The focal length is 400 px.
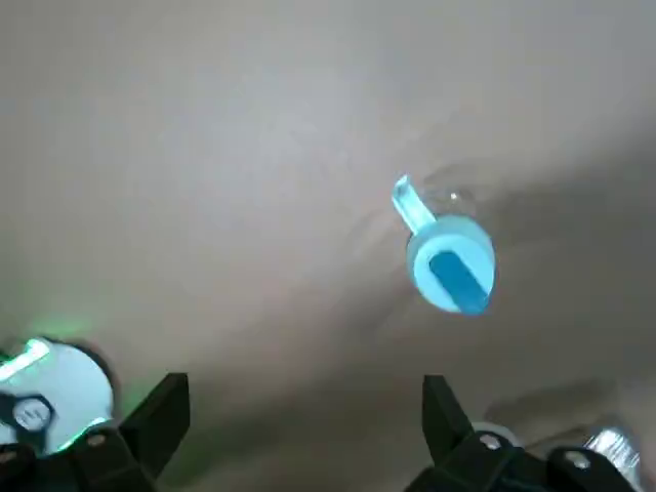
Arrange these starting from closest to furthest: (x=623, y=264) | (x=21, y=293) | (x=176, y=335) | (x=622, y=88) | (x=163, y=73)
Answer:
(x=622, y=88) → (x=623, y=264) → (x=163, y=73) → (x=176, y=335) → (x=21, y=293)

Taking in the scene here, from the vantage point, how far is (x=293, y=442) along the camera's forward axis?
593 millimetres

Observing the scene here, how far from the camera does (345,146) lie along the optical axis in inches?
18.33

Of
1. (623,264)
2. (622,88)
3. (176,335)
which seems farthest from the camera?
(176,335)

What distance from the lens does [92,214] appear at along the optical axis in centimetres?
56.3

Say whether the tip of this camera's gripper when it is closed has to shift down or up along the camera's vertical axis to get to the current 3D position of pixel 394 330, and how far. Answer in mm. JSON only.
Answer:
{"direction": "down", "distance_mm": 51}

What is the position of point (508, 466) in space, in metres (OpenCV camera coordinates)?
(0.040, 0.048, 0.088)

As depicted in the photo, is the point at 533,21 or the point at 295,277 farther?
the point at 295,277

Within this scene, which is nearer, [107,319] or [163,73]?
[163,73]

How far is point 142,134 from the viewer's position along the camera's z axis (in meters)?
0.515

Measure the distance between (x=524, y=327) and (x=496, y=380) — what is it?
0.262 ft

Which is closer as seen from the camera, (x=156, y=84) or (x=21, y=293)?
(x=156, y=84)

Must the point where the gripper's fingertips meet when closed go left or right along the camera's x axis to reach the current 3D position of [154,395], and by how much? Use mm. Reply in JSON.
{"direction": "left", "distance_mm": 47}

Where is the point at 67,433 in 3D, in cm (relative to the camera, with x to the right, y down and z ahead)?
(-38.4, 26.6, 57.6)

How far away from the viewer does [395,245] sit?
0.484m

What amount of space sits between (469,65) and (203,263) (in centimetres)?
40.7

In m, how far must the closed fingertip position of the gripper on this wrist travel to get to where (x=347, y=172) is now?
0.350

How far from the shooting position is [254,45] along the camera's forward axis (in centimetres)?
45.8

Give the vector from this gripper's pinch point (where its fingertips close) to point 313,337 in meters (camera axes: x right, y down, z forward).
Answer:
(-0.014, 0.066, 0.384)

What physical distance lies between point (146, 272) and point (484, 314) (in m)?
0.463

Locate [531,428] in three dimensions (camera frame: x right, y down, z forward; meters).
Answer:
(0.260, 0.229, 0.509)

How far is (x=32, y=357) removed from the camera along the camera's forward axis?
60.6cm

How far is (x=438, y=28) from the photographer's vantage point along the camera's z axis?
16.32 inches

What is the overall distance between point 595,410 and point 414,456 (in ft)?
0.781

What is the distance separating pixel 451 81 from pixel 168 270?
0.436 metres

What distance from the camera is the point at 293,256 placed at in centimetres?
51.6

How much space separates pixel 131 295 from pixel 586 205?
604mm
